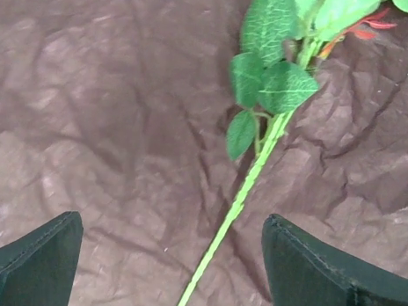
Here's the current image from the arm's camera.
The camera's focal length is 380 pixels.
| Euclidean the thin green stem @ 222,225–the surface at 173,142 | 6.5 cm |
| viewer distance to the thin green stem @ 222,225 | 25.6 cm |
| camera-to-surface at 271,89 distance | 23.3 cm |
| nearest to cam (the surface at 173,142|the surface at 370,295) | the surface at 370,295 |
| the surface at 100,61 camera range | 24.8 cm |
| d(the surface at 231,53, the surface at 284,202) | 10.4 cm |
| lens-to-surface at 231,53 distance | 25.0 cm |
